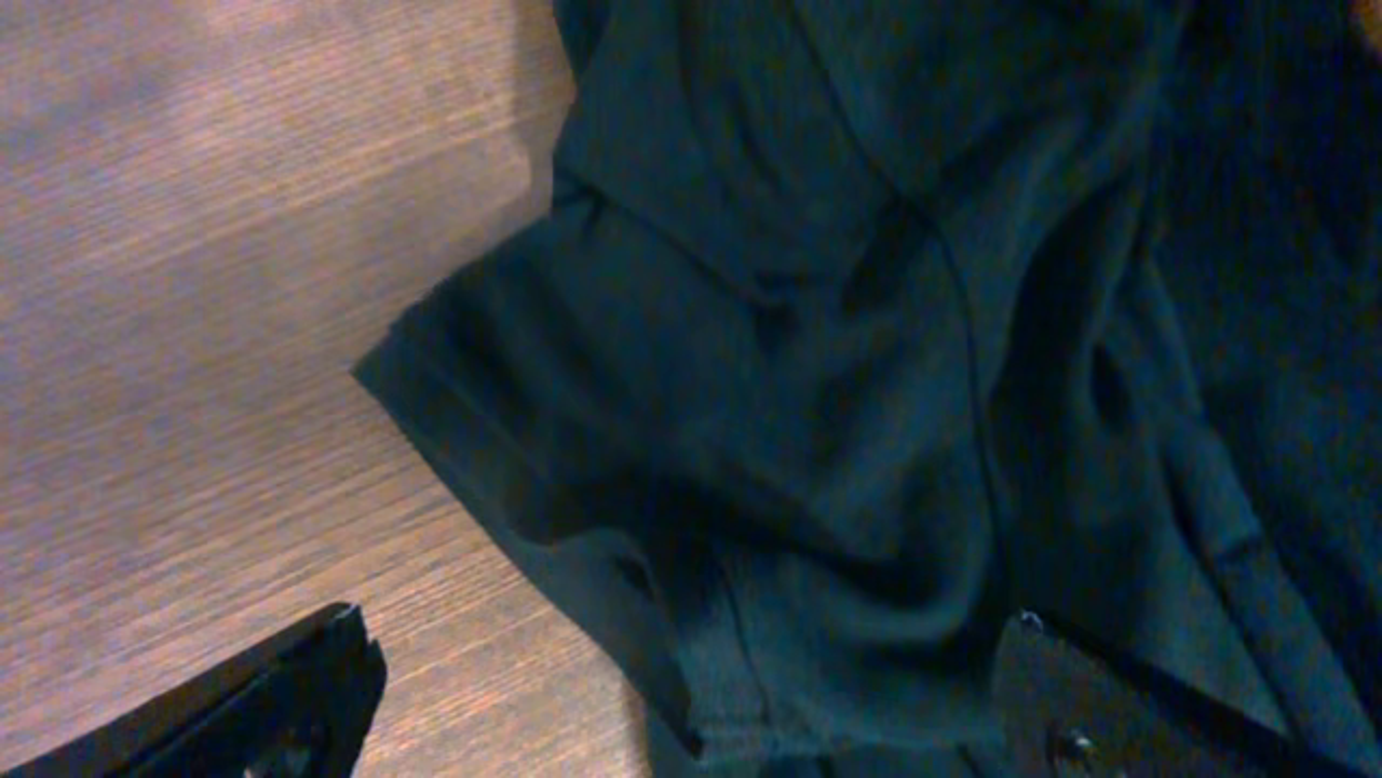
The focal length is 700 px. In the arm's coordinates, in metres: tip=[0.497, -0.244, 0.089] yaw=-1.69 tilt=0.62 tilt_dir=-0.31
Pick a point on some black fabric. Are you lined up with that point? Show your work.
Black fabric: at (804, 409)
Where the gripper would land if lowered straight down: (639, 583)
Error right in the image ~ 0.045 m
Error up in the image ~ 0.047 m
Image right, in the arm's axes = (cos(yaw), sin(yaw)) = (cos(-1.69), sin(-1.69)) = (-0.119, -0.993)
Image up, in the arm's axes = (-sin(yaw), cos(yaw)) = (0.993, -0.119)
Move = error right * image right + error up * image up = 0.045 * (-0.119, -0.993) + 0.047 * (0.993, -0.119) = (0.041, -0.050) m
Target = tip + move = (0.497, -0.244) + (0.041, -0.050) = (0.538, -0.294) m
Length of the move = sqrt(0.041**2 + (-0.050)**2) = 0.065 m
Lined up (within 0.02 m)? 0.065 >= 0.02, so no
